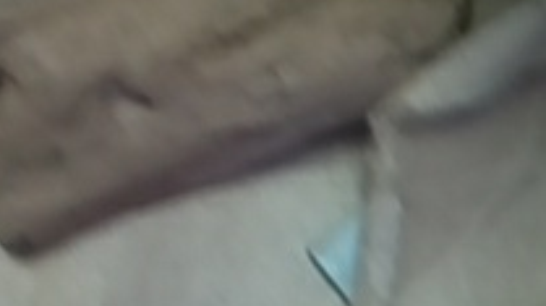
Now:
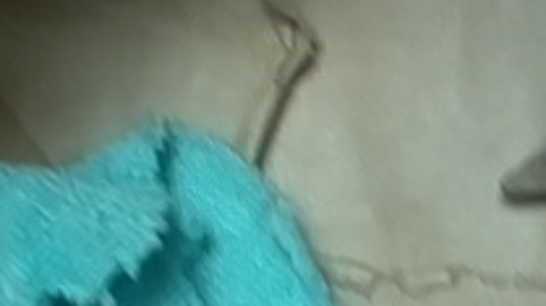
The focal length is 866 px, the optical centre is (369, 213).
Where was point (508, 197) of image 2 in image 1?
out of view
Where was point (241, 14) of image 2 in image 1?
out of view
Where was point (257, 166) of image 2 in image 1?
out of view
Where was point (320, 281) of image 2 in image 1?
out of view
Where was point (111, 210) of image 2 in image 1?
out of view
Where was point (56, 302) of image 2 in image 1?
out of view
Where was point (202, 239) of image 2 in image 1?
out of view
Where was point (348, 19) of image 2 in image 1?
out of view
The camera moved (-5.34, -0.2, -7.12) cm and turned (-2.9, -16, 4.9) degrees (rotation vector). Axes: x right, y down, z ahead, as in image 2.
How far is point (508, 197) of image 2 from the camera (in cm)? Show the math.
Match in image 1: out of view, so can't triangulate
Depth by eye ≈ 16.9 cm
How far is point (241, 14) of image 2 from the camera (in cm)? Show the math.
Match in image 1: out of view, so can't triangulate
Depth by eye ≈ 17.0 cm
